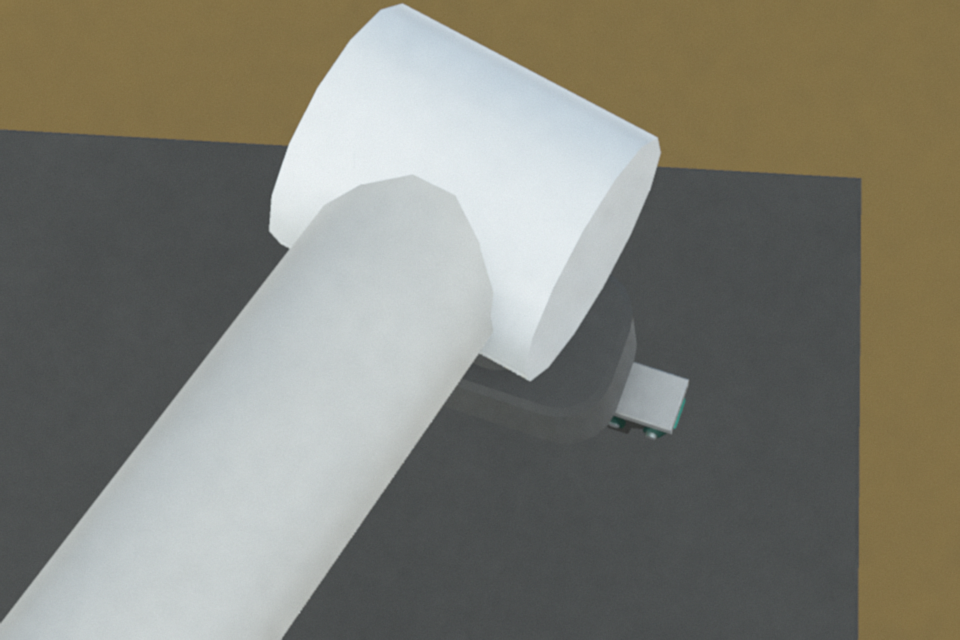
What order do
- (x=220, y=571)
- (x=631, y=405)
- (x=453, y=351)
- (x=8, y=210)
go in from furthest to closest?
1. (x=8, y=210)
2. (x=631, y=405)
3. (x=453, y=351)
4. (x=220, y=571)

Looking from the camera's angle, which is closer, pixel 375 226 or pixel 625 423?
pixel 375 226

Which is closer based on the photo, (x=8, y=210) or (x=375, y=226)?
(x=375, y=226)

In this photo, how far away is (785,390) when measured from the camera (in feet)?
3.73

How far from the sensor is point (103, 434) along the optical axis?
1127 mm

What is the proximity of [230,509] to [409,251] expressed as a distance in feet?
0.33

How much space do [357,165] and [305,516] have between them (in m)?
0.12

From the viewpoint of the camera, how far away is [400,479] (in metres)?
1.12

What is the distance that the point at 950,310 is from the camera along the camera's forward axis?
6.359 feet

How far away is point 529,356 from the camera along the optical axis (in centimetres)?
79.4

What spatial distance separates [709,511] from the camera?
1115 millimetres

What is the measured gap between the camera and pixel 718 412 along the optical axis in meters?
1.13

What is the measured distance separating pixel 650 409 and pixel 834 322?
0.19m

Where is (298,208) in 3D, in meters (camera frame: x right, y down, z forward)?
(-0.055, -0.034, 0.798)

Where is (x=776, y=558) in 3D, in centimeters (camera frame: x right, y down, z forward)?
(12.5, 10.1, 110.7)

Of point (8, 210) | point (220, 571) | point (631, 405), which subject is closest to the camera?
point (220, 571)

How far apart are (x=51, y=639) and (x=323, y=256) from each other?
14.7 cm

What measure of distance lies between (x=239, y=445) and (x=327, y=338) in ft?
0.14

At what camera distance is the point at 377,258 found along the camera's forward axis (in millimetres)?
762

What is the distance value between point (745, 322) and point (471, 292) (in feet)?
1.28

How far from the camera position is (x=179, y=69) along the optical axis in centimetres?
201.1

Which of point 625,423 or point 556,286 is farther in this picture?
point 625,423

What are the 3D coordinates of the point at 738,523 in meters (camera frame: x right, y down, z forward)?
(0.110, 0.086, 1.113)
